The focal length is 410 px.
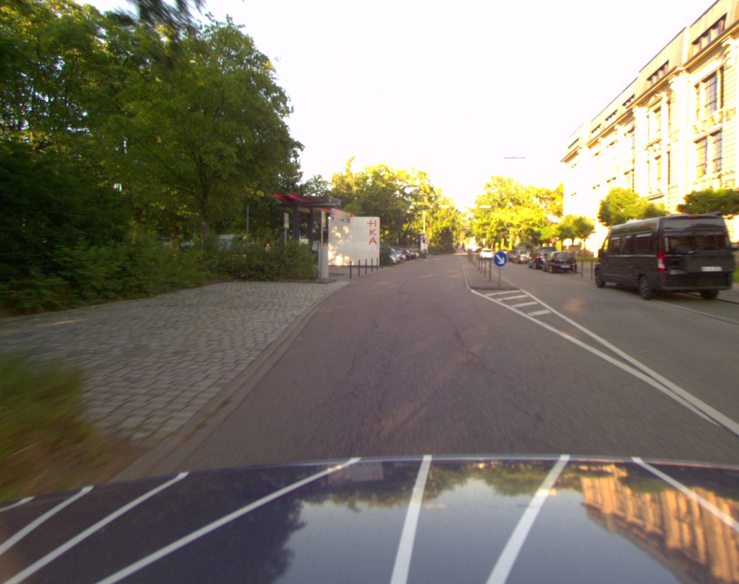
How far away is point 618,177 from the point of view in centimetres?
4352

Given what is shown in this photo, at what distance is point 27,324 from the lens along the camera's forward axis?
10.1 meters

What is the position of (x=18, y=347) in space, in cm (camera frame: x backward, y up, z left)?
(-804, -88, 586)

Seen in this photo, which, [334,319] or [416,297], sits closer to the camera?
[334,319]

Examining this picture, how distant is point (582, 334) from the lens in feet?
25.4

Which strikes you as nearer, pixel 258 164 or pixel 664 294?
pixel 664 294

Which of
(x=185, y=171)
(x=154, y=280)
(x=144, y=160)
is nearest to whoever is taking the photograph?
(x=154, y=280)

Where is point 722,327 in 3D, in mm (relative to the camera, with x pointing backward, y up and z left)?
(-8215, -838, -7988)

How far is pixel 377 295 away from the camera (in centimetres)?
1502

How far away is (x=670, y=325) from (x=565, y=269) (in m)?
16.2

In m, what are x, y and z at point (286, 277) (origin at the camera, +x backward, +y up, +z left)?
(-18.98, 0.70, 3.53)

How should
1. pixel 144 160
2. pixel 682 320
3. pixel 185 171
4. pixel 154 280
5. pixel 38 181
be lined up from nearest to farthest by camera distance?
pixel 682 320 → pixel 38 181 → pixel 154 280 → pixel 185 171 → pixel 144 160

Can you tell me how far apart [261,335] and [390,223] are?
4752 cm

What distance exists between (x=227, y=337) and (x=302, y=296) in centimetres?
650

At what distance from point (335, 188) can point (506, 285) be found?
4281cm

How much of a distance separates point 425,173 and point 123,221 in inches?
1900

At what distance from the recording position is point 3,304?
10.3 meters

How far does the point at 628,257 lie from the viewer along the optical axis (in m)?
12.1

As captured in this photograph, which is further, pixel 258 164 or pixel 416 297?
pixel 258 164

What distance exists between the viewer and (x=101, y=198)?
13.3 m

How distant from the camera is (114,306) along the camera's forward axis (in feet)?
41.3

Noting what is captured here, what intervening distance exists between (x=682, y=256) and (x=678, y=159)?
26376 mm

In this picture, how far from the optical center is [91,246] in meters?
12.4
